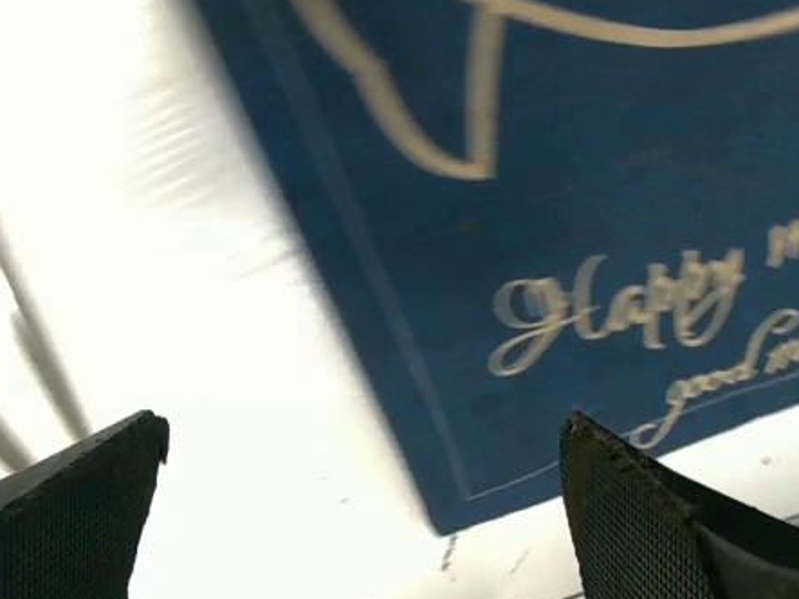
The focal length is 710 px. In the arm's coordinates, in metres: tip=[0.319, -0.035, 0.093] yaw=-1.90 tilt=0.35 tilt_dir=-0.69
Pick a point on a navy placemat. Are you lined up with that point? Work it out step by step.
Navy placemat: at (614, 161)
Going straight down, the gripper lands at: (332, 259)
Offset right in the image: about 0.086 m
Offset up in the image: about 0.027 m
Image right, in the arm's axes = (cos(yaw), sin(yaw)) = (cos(-1.90), sin(-1.90)) = (-0.323, -0.946)
Image up, in the arm's axes = (-sin(yaw), cos(yaw)) = (0.946, -0.323)
Move = offset right * image right + offset up * image up = 0.086 * (-0.323, -0.946) + 0.027 * (0.946, -0.323) = (-0.002, -0.090) m
New position = tip + move = (0.319, -0.035) + (-0.002, -0.090) = (0.317, -0.125) m
Length of the move = sqrt((-0.002)^2 + (-0.090)^2) = 0.090 m
Lined up (within 0.02 m)? 0.090 >= 0.02, so no
